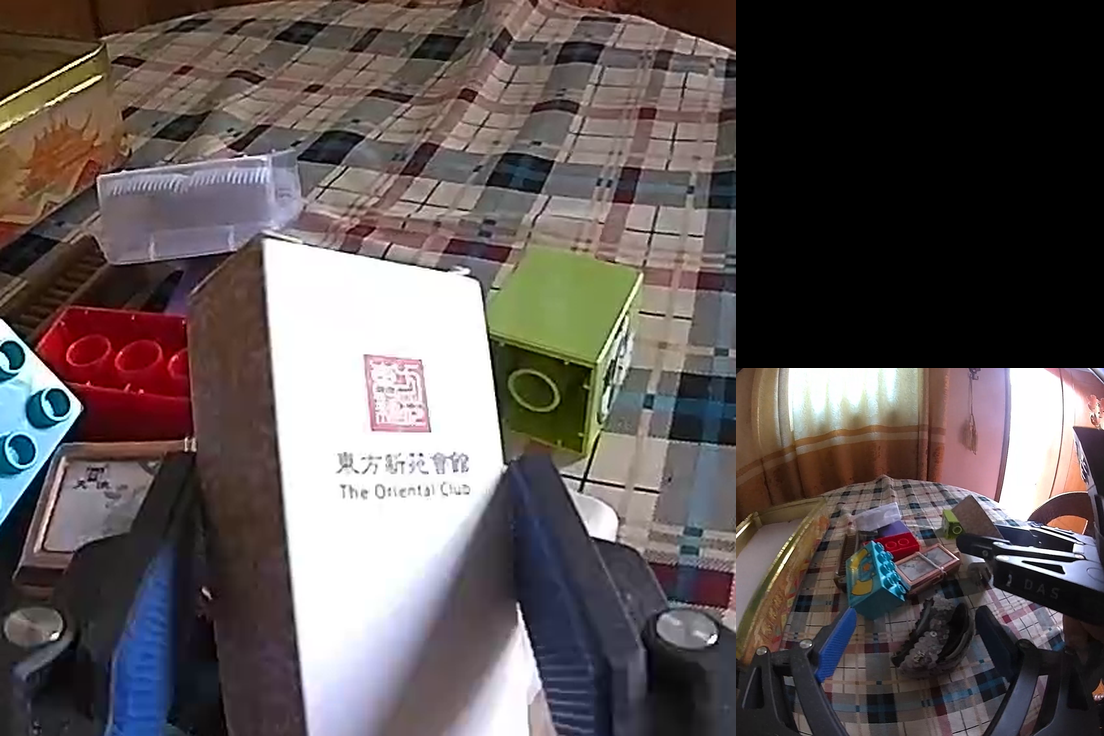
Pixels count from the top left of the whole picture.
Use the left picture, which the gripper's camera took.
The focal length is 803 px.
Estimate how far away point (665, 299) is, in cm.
22.4
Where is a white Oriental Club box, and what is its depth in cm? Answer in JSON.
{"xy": [385, 478], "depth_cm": 9.9}
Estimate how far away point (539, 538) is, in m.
0.096
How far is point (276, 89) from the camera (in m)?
0.386
